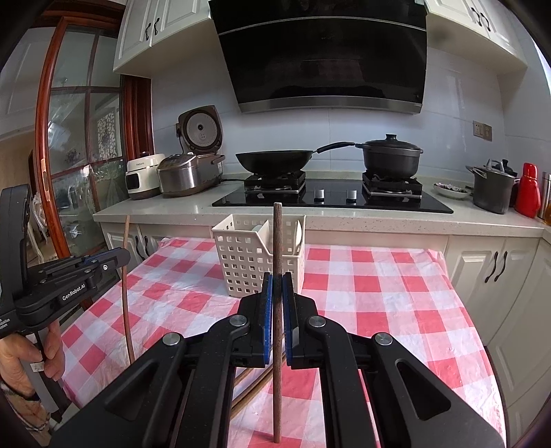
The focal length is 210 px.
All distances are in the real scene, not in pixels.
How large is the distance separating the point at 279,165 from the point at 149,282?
56.2cm

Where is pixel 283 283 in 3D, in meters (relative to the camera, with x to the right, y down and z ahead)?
(0.004, 0.030, 0.112)

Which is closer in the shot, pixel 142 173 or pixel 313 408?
pixel 313 408

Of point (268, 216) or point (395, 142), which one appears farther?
point (395, 142)

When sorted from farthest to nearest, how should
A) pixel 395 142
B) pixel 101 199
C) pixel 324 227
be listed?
1. pixel 101 199
2. pixel 395 142
3. pixel 324 227

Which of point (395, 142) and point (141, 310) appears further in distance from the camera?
point (395, 142)

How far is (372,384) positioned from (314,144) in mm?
1090

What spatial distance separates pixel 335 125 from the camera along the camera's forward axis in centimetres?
95.6

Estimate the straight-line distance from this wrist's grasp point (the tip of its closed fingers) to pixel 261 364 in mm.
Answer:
64

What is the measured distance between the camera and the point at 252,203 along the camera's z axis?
664mm

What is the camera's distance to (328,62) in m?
0.680

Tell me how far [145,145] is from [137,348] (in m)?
1.384

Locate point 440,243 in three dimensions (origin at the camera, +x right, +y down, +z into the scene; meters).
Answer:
(0.481, 0.047, 0.487)

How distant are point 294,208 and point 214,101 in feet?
2.966

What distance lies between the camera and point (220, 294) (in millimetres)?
410

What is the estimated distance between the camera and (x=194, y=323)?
0.335 meters

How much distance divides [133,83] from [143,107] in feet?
0.741

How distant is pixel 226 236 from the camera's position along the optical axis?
1.137 feet

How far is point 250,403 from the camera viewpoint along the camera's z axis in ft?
0.647

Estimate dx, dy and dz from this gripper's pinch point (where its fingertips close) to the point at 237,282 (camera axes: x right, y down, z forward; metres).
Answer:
(-0.075, 0.066, 0.255)

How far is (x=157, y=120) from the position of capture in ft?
3.832

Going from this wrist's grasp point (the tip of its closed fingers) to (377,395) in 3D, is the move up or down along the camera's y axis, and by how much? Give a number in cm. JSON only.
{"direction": "down", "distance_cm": 2.3}

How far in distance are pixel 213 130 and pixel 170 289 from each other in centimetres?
88.8

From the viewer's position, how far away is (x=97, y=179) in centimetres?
110.0

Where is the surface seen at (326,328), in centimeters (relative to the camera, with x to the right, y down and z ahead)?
(1.9, 3.9, 7.5)

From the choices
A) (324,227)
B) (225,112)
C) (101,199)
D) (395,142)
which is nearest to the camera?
(324,227)

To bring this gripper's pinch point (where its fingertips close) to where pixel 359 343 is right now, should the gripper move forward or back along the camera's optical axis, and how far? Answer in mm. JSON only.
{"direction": "back", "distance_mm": 56}
